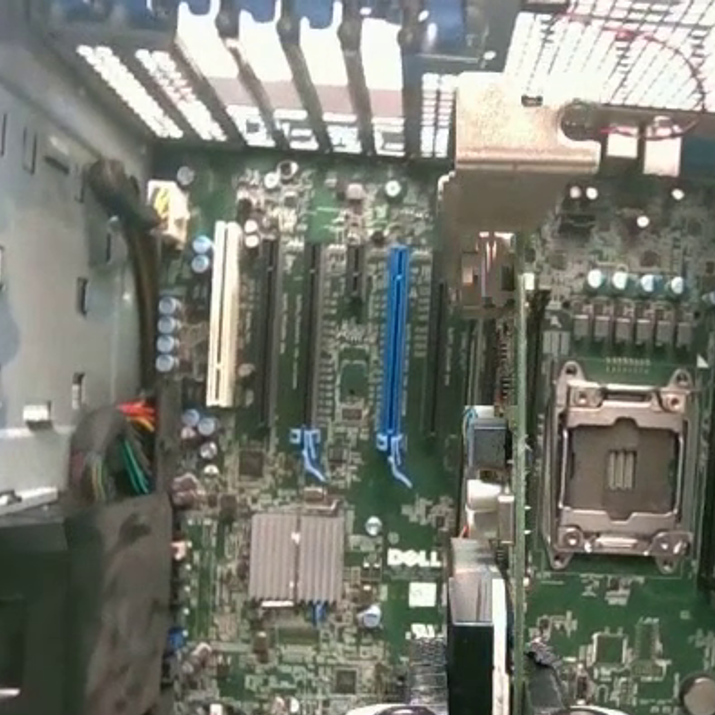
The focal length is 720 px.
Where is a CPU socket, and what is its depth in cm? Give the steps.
Pixel: (619, 448)
Opposite edges: (615, 554), (623, 386)
Size in the image = √((623 − 615)² + (554 − 386)²) = 168 px
Actual size ≈ 8.3 cm
Depth = focal length × actual size ÷ size in the image = 720 × 8.3 ÷ 168 = 35.6 cm
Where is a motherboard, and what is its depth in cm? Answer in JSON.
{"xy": [346, 399], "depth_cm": 35.0}
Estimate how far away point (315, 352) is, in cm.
34.4
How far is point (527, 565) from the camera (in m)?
0.357
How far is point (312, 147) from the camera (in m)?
0.337
